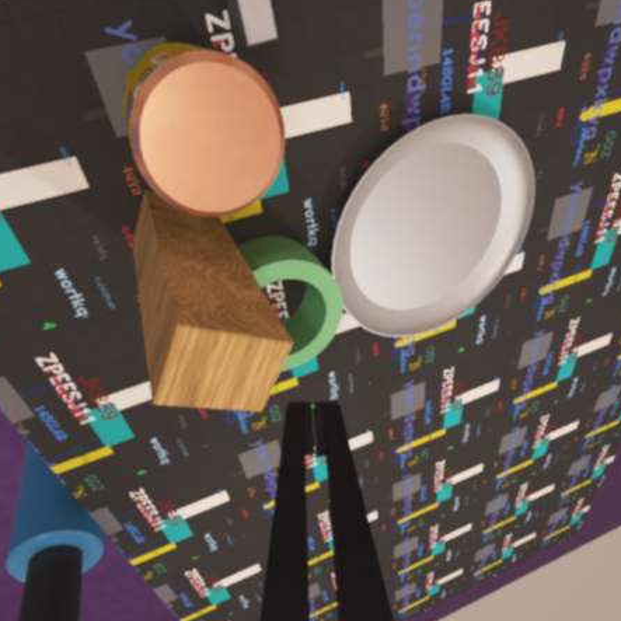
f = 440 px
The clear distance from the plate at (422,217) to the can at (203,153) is 10.0 centimetres.
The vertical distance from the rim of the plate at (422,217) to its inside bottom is 1.5 centimetres.
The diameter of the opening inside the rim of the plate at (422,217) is 21.1 centimetres.
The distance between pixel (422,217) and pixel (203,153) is 25.3 centimetres.
